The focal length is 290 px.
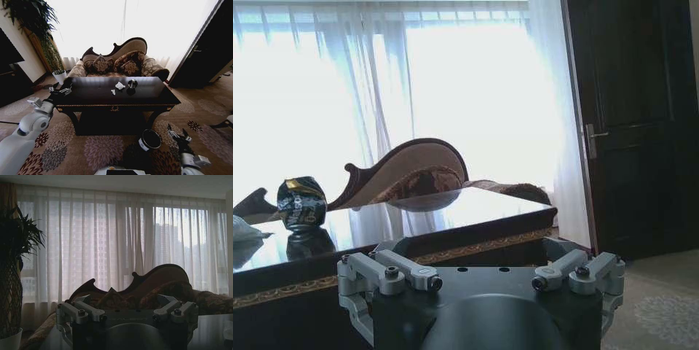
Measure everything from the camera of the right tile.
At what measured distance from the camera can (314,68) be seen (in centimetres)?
236.5

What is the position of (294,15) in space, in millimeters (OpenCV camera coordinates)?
(-1380, -1319, 2317)

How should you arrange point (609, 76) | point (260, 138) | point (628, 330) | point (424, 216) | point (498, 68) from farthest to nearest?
1. point (498, 68)
2. point (260, 138)
3. point (609, 76)
4. point (628, 330)
5. point (424, 216)

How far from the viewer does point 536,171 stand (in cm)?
293.2

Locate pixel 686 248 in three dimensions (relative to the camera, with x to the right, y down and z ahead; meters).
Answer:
(1.569, 0.508, 1.969)

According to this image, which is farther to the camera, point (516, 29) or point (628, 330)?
point (516, 29)

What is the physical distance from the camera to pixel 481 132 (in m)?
2.770

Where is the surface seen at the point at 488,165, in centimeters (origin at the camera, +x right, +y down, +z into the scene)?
(25.0, -9.7, 279.2)

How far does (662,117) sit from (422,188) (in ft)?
5.532

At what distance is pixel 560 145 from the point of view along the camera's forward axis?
7.376ft

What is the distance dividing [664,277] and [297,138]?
2.798m

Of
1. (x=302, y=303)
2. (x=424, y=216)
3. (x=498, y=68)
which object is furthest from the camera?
(x=498, y=68)

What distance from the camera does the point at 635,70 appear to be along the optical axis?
1.887 m

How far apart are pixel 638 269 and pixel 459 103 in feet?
6.418

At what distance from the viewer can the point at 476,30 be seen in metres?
2.743

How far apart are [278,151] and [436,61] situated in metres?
1.573

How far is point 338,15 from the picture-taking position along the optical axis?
240.6 centimetres

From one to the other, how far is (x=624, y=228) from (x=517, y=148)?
1257 mm

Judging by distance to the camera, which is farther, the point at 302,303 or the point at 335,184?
the point at 335,184

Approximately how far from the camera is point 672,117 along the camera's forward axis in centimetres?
191.8

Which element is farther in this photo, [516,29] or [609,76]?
[516,29]

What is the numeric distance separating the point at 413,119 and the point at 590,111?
148.4cm

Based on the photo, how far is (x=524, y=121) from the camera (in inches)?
113.42
